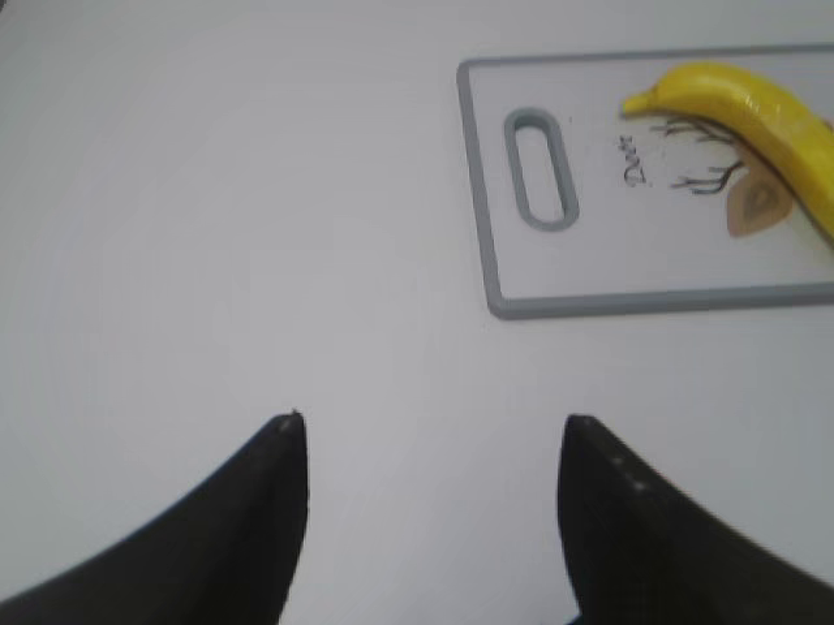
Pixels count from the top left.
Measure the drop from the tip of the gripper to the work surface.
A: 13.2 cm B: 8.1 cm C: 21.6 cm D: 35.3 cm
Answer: C
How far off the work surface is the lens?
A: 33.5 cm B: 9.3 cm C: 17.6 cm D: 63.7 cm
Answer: A
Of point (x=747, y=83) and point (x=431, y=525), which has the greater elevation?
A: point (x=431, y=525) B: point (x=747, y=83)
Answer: B
